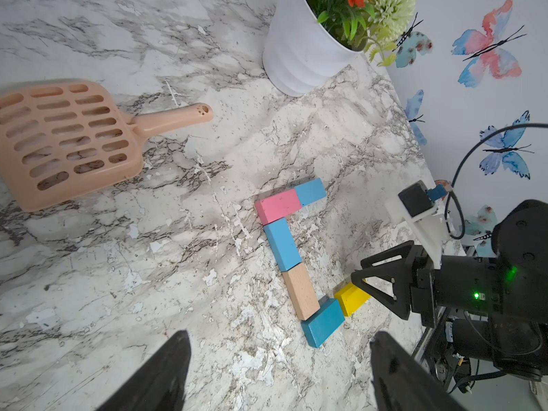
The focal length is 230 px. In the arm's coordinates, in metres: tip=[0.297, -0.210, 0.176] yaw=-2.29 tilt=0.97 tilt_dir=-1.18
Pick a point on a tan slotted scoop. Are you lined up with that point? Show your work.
Tan slotted scoop: pixel (62, 144)
Spot straight below the gripper: (187, 318)
Error right in the picture ≈ -0.120 m
Error up in the picture ≈ 0.126 m
Picture right, in the arm's axes = (cos(yaw), sin(yaw)) = (cos(-2.29), sin(-2.29)) = (-0.659, -0.752)
Picture up, in the arm's axes = (-sin(yaw), cos(yaw)) = (0.752, -0.659)
Move = error right × picture right + error up × picture up = -0.120 × (-0.659, -0.752) + 0.126 × (0.752, -0.659) = (0.174, 0.007) m
Goal = tip + move = (0.297, -0.210) + (0.174, 0.007) = (0.471, -0.203) m
Distance to move = √(0.174² + 0.007²) = 0.174 m
Lined up (within 0.02 m)? 0.174 ≥ 0.02, so no
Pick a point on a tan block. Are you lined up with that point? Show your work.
Tan block: pixel (298, 280)
Spot straight below the gripper: (187, 318)
Error right in the picture ≈ 0.124 m
Error up in the picture ≈ 0.037 m
Picture right, in the arm's axes = (cos(yaw), sin(yaw)) = (cos(-2.29), sin(-2.29)) = (-0.659, -0.752)
Picture up, in the arm's axes = (-sin(yaw), cos(yaw)) = (0.752, -0.659)
Move = error right × picture right + error up × picture up = 0.124 × (-0.659, -0.752) + 0.037 × (0.752, -0.659) = (-0.054, -0.118) m
Goal = tip + move = (0.297, -0.210) + (-0.054, -0.118) = (0.243, -0.328) m
Distance to move = √((-0.054)² + (-0.118)²) = 0.130 m
Lined up (within 0.02 m)? 0.130 ≥ 0.02, so no
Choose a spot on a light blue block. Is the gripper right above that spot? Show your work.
Light blue block: pixel (311, 192)
Spot straight below the gripper: (187, 318)
Error right in the picture ≈ 0.150 m
Error up in the picture ≈ 0.153 m
Picture right, in the arm's axes = (cos(yaw), sin(yaw)) = (cos(-2.29), sin(-2.29)) = (-0.659, -0.752)
Picture up, in the arm's axes = (-sin(yaw), cos(yaw)) = (0.752, -0.659)
Move = error right × picture right + error up × picture up = 0.150 × (-0.659, -0.752) + 0.153 × (0.752, -0.659) = (0.016, -0.214) m
Goal = tip + move = (0.297, -0.210) + (0.016, -0.214) = (0.313, -0.424) m
Distance to move = √(0.016² + (-0.214)²) = 0.215 m
Lined up (within 0.02 m)? 0.215 ≥ 0.02, so no
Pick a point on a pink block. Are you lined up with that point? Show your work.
Pink block: pixel (279, 205)
Spot straight below the gripper: (187, 318)
Error right in the picture ≈ 0.095 m
Error up in the picture ≈ 0.123 m
Picture right, in the arm's axes = (cos(yaw), sin(yaw)) = (cos(-2.29), sin(-2.29)) = (-0.659, -0.752)
Picture up, in the arm's axes = (-sin(yaw), cos(yaw)) = (0.752, -0.659)
Move = error right × picture right + error up × picture up = 0.095 × (-0.659, -0.752) + 0.123 × (0.752, -0.659) = (0.030, -0.152) m
Goal = tip + move = (0.297, -0.210) + (0.030, -0.152) = (0.327, -0.362) m
Distance to move = √(0.030² + (-0.152)²) = 0.155 m
Lined up (within 0.02 m)? 0.155 ≥ 0.02, so no
